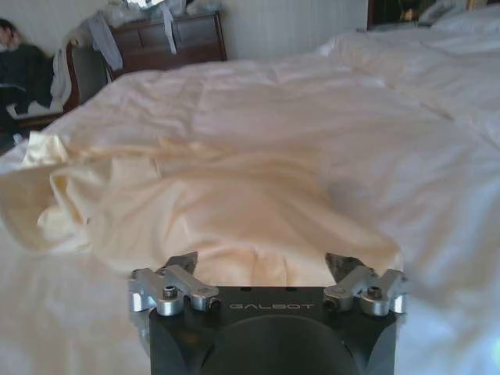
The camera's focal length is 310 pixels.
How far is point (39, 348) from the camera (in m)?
0.28
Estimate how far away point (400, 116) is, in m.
0.62
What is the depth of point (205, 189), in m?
0.34
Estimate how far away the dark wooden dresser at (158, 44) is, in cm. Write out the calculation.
Physical size ~ 97.4 cm
Endpoints: (120, 51), (222, 34)
Apparent size = sqrt((222 - 120)**2 + (51 - 34)**2) = 103 px
Distance = focal length * physical size / apparent size = 310 * 97.4 / 103 = 293.1 cm
